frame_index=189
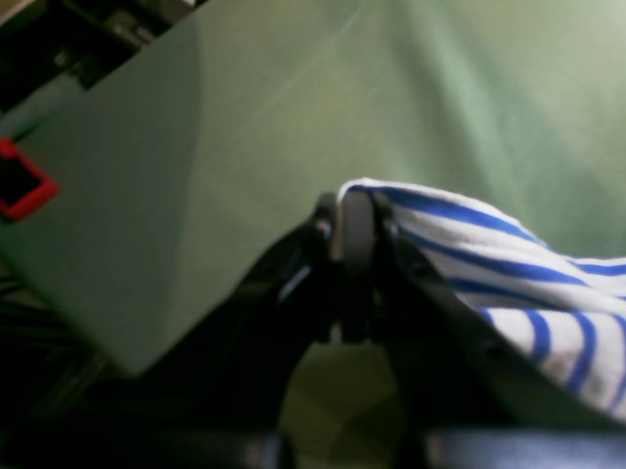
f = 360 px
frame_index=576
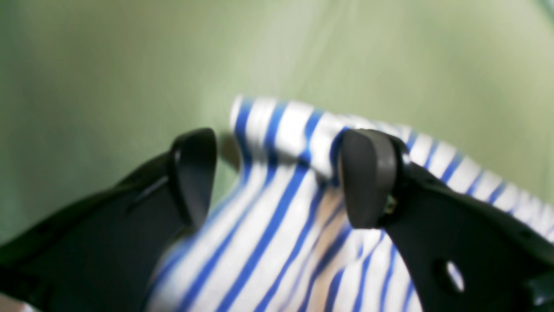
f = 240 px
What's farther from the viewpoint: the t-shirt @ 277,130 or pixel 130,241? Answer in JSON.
{"result": "t-shirt @ 277,130"}
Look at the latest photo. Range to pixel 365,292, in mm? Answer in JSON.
{"result_mm": 137}
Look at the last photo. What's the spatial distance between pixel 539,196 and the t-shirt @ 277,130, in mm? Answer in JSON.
{"result_mm": 213}
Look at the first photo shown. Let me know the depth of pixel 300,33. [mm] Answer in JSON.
{"result_mm": 269}
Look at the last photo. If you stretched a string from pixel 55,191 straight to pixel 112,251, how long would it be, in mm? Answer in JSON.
{"result_mm": 75}
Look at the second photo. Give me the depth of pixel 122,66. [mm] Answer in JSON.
{"result_mm": 121}
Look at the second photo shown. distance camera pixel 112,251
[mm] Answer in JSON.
{"result_mm": 62}
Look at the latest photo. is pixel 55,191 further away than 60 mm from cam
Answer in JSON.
{"result": true}
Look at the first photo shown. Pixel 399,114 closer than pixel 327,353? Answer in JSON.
{"result": false}
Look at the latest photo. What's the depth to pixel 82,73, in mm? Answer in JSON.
{"result_mm": 116}
